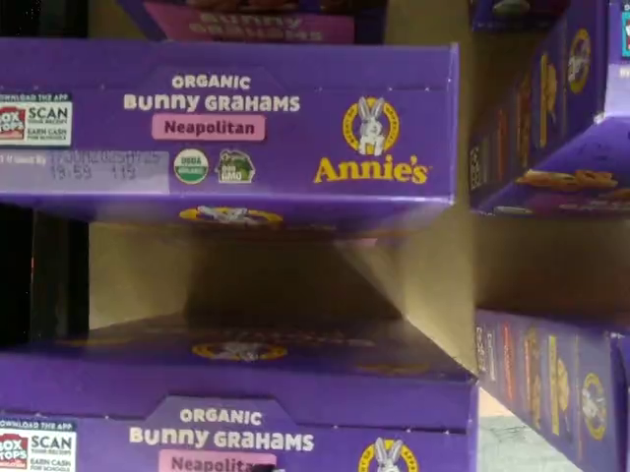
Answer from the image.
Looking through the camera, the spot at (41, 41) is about 174 millimeters away.
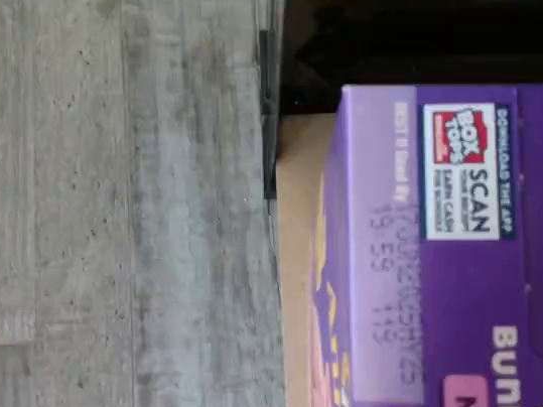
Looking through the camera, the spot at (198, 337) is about 368 millimeters away.
